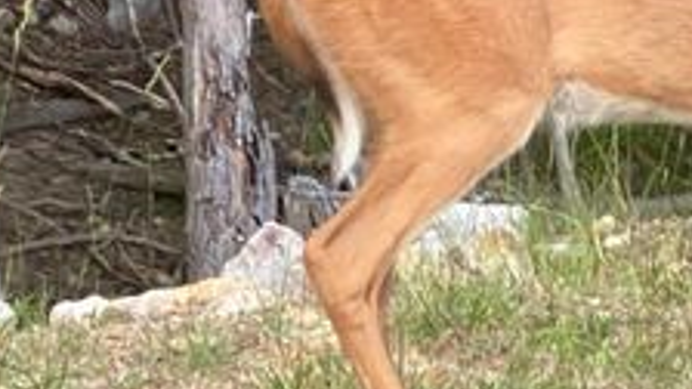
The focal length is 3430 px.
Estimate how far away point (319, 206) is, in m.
11.320
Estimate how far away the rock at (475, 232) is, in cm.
840.6
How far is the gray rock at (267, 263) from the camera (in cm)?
871.9
